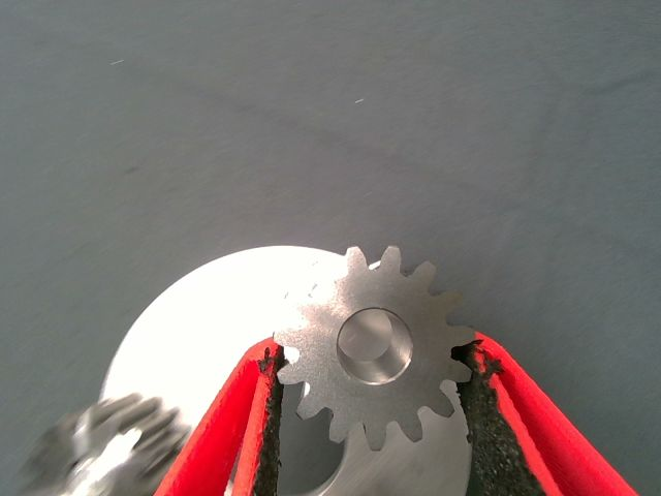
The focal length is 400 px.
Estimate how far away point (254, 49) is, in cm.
17.1
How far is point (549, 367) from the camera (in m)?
0.150
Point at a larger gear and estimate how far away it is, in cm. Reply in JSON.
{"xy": [375, 371], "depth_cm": 8.2}
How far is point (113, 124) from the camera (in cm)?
17.2
